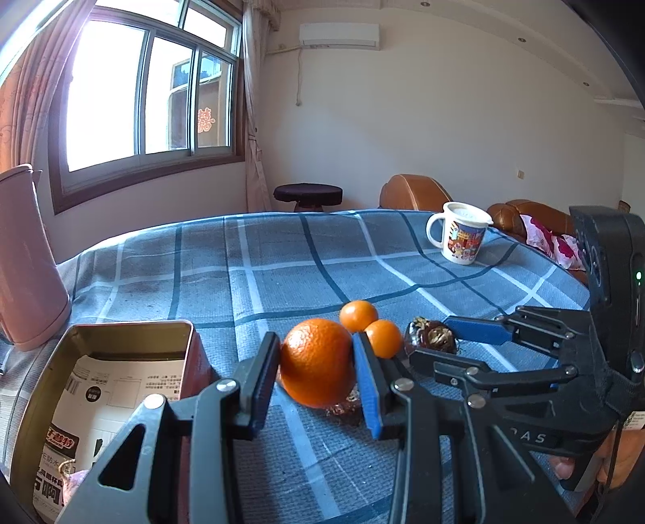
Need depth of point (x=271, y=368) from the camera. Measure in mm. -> 97mm
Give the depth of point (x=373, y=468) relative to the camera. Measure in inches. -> 4.7in
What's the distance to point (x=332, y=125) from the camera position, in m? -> 2.095m
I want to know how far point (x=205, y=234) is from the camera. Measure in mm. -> 353mm
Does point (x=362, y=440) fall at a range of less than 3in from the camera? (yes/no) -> no
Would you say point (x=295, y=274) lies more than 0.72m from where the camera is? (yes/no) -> no
